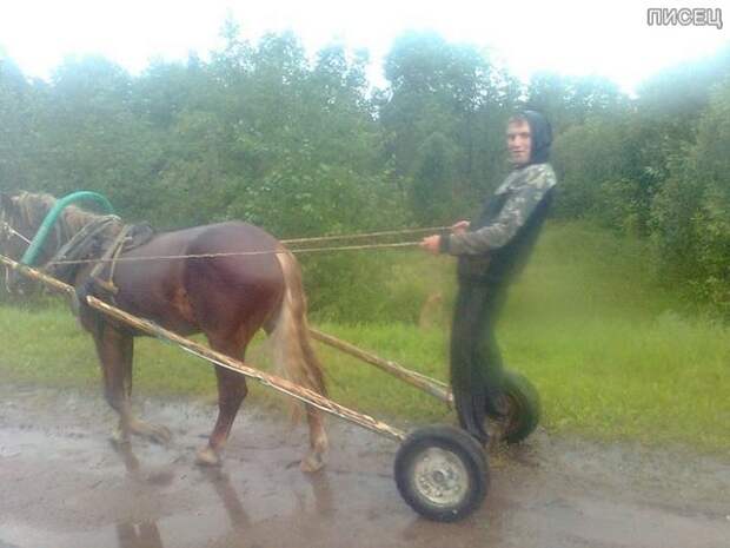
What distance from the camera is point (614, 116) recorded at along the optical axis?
20406mm

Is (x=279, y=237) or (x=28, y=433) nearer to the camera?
(x=28, y=433)

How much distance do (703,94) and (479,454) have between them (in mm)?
14712

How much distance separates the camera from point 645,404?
5.52 metres

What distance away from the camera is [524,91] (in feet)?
99.5

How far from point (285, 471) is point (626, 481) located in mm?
2057

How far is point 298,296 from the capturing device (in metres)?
5.14

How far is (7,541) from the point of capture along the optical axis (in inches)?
158

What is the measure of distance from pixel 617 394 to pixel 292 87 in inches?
734

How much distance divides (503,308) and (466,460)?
901mm

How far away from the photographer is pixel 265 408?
6.07 metres

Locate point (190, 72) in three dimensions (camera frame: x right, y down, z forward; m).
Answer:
(-8.27, -9.53, 36.41)

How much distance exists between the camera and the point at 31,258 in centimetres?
552

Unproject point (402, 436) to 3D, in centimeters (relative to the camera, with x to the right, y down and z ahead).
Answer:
(20, 88, 417)

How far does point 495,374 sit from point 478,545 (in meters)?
1.07

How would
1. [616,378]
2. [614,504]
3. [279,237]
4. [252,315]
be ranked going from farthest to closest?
[279,237], [616,378], [252,315], [614,504]

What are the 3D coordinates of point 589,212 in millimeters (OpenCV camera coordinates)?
(5169, -1411, 17734)

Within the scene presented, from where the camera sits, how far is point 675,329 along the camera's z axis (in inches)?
305

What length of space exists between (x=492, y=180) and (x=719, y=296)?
1495 centimetres

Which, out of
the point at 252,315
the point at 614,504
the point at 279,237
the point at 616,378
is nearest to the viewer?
the point at 614,504

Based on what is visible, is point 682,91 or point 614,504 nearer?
point 614,504

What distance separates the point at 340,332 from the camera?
8.53 metres

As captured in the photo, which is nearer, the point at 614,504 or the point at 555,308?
the point at 614,504
